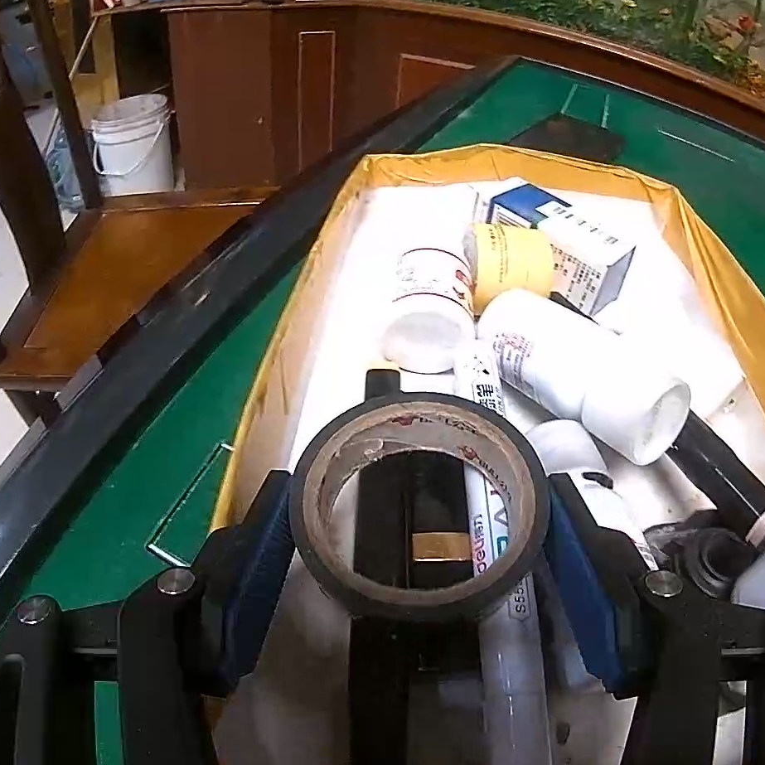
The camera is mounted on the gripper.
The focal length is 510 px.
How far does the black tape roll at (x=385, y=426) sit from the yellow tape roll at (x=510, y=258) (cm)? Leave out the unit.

10.5

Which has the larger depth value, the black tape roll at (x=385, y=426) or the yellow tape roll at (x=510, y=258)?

yellow tape roll

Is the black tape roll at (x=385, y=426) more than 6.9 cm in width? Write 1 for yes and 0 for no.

0

